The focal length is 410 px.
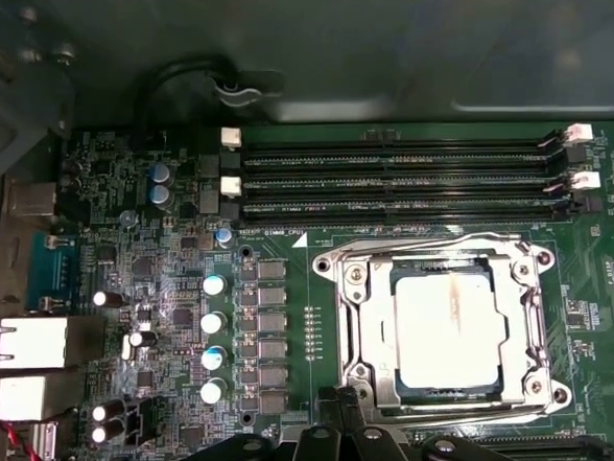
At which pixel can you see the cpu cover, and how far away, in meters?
(526,320), 0.164 meters

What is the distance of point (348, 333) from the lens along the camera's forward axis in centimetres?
16.4

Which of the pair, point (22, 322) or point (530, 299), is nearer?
point (22, 322)

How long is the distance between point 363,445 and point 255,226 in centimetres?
9.7

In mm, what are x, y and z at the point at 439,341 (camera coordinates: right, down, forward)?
(52, 43, 160)

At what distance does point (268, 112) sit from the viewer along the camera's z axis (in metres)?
0.18

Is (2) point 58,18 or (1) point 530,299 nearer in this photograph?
(2) point 58,18

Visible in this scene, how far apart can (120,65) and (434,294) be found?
14.3 centimetres

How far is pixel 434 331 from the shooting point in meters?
0.16

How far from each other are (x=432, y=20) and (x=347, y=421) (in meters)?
0.12

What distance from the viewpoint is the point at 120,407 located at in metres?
0.16

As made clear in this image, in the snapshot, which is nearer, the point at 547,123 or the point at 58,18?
the point at 58,18

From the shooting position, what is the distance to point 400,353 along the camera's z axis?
0.16 meters

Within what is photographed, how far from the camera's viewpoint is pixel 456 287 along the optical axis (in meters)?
0.16

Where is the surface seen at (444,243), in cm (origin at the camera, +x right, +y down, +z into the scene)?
(5.7, 0.5, 17.1)

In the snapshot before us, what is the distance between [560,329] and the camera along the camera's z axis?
0.555 ft

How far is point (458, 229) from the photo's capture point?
174 millimetres

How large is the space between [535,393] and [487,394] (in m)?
0.02
